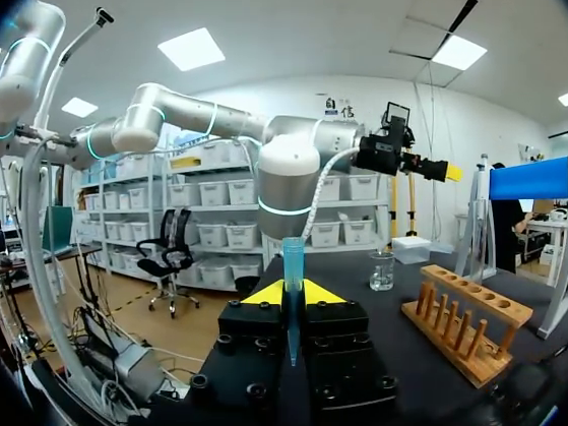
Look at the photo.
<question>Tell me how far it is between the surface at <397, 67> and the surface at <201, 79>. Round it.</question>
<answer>Around 8 ft</answer>
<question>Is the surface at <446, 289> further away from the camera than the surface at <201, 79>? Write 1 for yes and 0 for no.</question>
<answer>0</answer>
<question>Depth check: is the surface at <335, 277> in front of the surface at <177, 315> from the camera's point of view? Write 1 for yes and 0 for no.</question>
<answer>1</answer>
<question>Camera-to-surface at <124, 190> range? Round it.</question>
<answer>Around 9 ft</answer>
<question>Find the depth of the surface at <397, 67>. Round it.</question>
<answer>Around 6 ft</answer>
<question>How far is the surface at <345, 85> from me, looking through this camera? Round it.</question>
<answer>Around 8 ft</answer>
